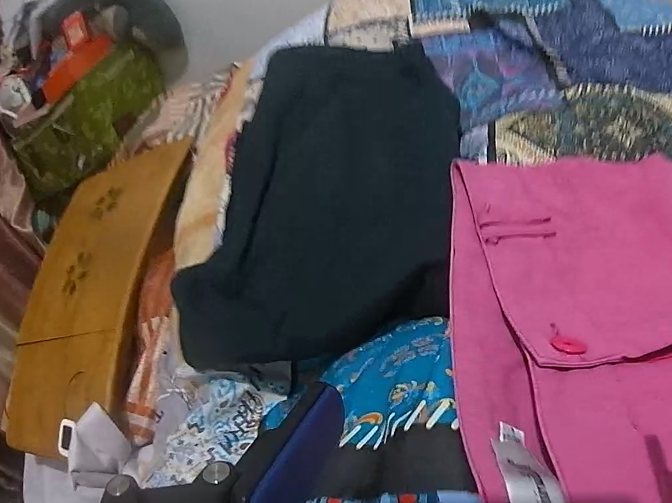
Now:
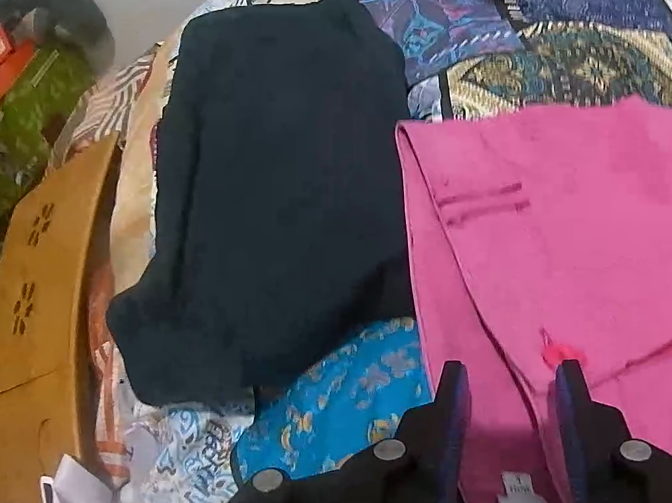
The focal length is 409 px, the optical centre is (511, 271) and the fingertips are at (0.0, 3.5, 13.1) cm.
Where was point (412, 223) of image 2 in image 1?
[456, 240]
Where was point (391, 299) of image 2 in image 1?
[426, 299]
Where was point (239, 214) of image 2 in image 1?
[305, 220]
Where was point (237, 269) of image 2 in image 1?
[297, 264]
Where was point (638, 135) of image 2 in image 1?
[659, 188]
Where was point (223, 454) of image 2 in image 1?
[252, 423]
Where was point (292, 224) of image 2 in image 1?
[351, 232]
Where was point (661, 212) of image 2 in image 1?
[671, 250]
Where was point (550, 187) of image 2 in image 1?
[575, 223]
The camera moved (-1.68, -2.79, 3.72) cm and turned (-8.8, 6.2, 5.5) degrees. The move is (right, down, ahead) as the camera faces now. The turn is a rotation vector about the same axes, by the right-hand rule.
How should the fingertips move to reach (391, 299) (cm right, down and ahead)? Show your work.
In image 1: (426, 299)
Lens distortion: small
With the camera's turn undone = (426, 299) rotated by (8.8, -6.2, -5.5) degrees = (379, 246)
Disparity in y = 246 − 299 = -53 px
Pixels from centre = 246 − 271 = -25 px
Depth = (focal length × move down − pixels from centre × move ahead) / disparity = (409 × (-2.79) − (-25) × 3.72) / (-53) = (-1141.11 − (-93)) / (-53) = -1048.11 / (-53) = 19.8 cm
Right of the camera ≈ -6.0 cm
Down from the camera ≈ 1.4 cm
Offset = (right, down, depth) − fingertips = (-6.0, 1.4, 19.8) − (0.0, 3.5, 13.1) = (-6.0, -2.1, 6.7) cm
Between the fingers? no
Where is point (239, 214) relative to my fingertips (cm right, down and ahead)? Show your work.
In image 1: (305, 220)
Lens distortion: too large to triangulate
Estimated depth ≈ 21.3 cm
Right of the camera ≈ -17.1 cm
Down from the camera ≈ -3.6 cm
Offset = (right, down, depth) − fingertips = (-17.1, -3.6, 21.3) − (0.0, 3.5, 13.1) = (-17.1, -7.1, 8.2) cm
Between the fingers? no
